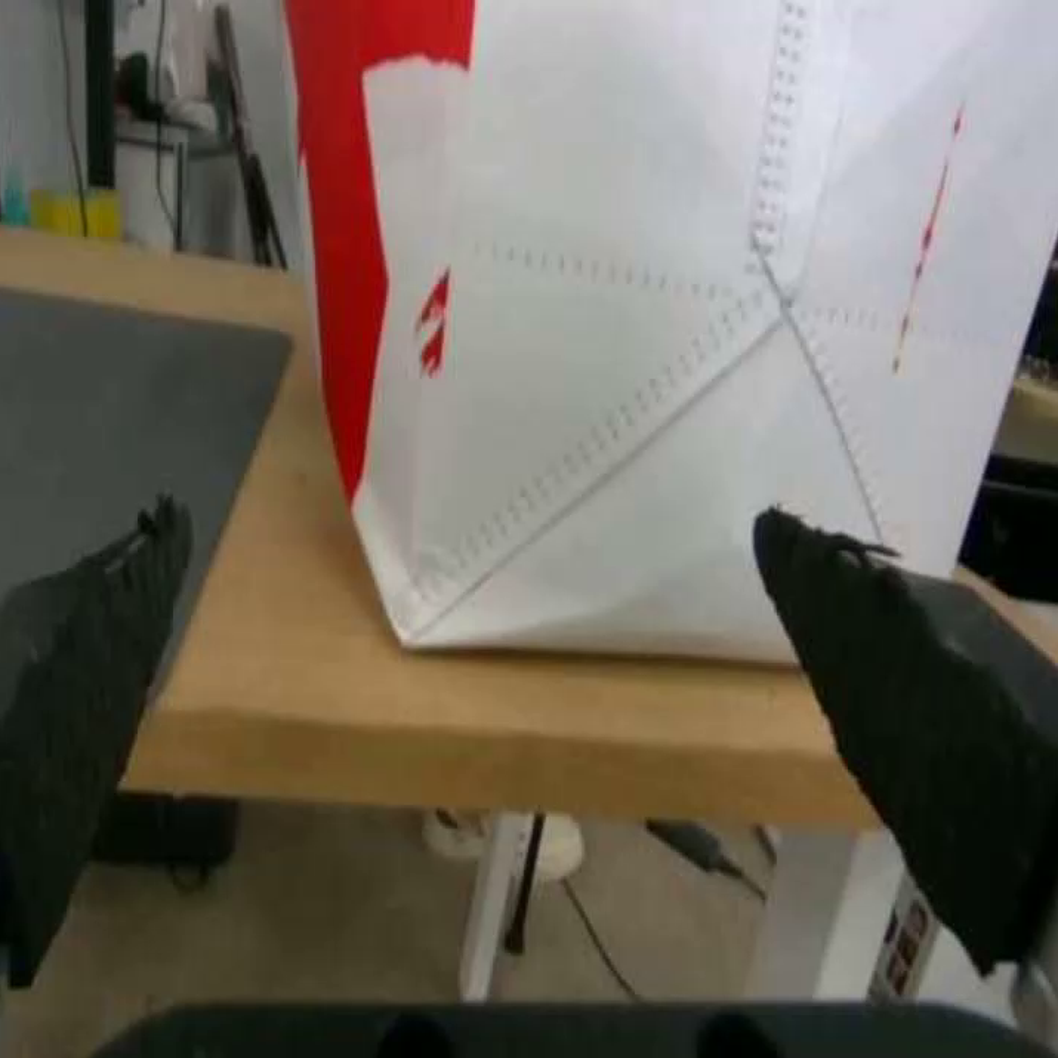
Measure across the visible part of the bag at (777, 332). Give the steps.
Real span ≈ 22.9 cm
Edge pixels: (320, 332), (1027, 332)
Apparent span = 1027 - 320 = 707 px
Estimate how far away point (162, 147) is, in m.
1.726
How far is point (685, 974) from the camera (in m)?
1.189
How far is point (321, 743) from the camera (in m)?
0.193
